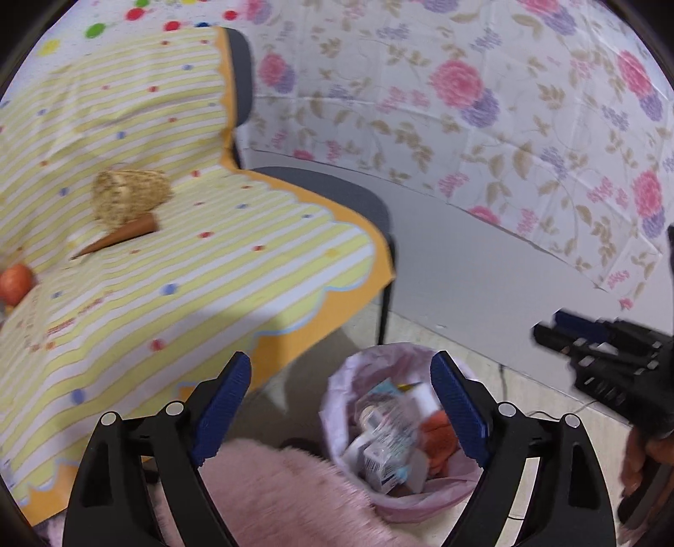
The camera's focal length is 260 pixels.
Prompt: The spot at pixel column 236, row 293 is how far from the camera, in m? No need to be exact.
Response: 0.21 m

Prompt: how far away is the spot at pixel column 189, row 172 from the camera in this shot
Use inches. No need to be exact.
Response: 16 in

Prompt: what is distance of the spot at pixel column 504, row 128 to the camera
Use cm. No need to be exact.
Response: 36 cm

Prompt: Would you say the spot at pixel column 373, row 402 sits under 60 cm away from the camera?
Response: yep

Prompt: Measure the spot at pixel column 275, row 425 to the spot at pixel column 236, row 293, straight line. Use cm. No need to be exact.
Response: 47 cm

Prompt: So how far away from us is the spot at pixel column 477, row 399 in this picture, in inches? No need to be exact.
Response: 3 in

